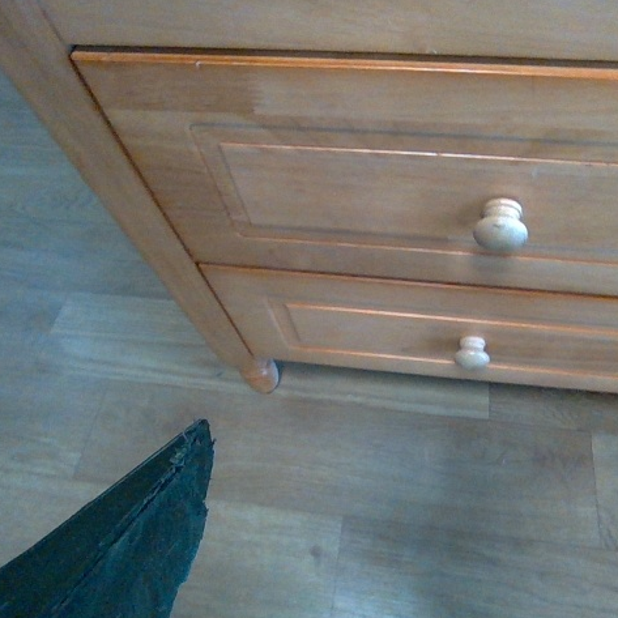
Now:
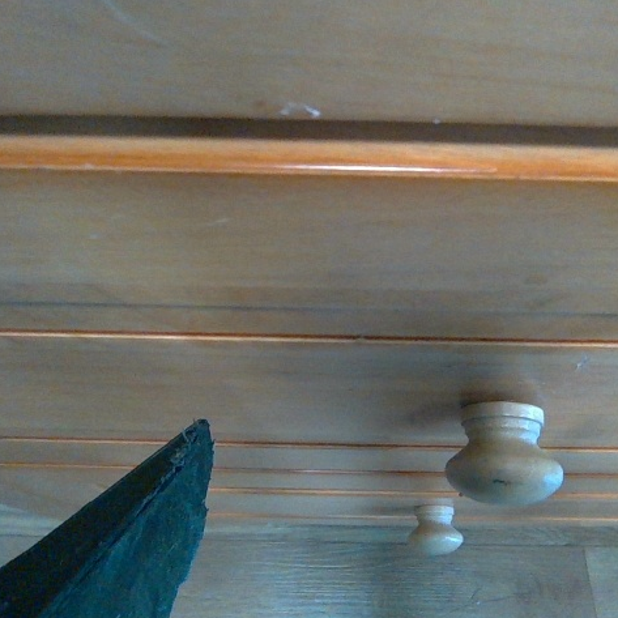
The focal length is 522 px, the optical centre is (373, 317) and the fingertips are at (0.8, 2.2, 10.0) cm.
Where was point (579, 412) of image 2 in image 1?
[539, 214]
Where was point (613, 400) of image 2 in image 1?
[555, 203]
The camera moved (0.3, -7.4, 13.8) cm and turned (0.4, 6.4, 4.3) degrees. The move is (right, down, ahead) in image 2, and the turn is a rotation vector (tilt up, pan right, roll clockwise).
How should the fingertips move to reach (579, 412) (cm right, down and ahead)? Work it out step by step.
Match in image 1: (539, 214)
Lens distortion: small
With the camera's turn undone = (539, 214) rotated by (-0.4, -6.4, -4.3) degrees = (469, 211)
Parallax in y = 211 - 412 = -201 px
Pixels from centre = 211 - 317 = -106 px
Depth = (focal length × move down - pixels from centre × move ahead) / parallax = (522 × (-7.4) - (-106) × 13.8) / (-201) = (-3862.8 - (-1462.8)) / (-201) = -2400 / (-201) = 11.9 cm
Right of the camera = (x - centre x) × depth / focal length = (579 - 373) × 11.9 / 522 = 4.7 cm
Down from the camera = (y - centre y) × depth / focal length = (412 - 317) × 11.9 / 522 = 2.2 cm
Offset = (right, down, depth) - fingertips = (4.7, 2.2, 11.9) - (0.8, 2.2, 10.0) = (3.9, 0.0, 1.9) cm
Would closing now pinch that exact spot? no
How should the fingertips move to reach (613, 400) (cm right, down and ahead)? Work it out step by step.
Match in image 1: (555, 203)
Lens distortion: small
With the camera's turn undone = (555, 203) rotated by (-0.4, -6.4, -4.3) degrees = (483, 200)
Parallax in y = 200 - 400 = -200 px
Pixels from centre = 200 - 317 = -117 px
Depth = (focal length × move down - pixels from centre × move ahead) / parallax = (522 × (-7.4) - (-117) × 13.8) / (-200) = (-3862.8 - (-1614.6)) / (-200) = -2248.2 / (-200) = 11.2 cm
Right of the camera = (x - centre x) × depth / focal length = (613 - 373) × 11.2 / 522 = 5.1 cm
Down from the camera = (y - centre y) × depth / focal length = (400 - 317) × 11.2 / 522 = 1.8 cm
Offset = (right, down, depth) - fingertips = (5.1, 1.8, 11.2) - (0.8, 2.2, 10.0) = (4.3, -0.4, 1.2) cm
Would closing now pinch that exact spot? maybe
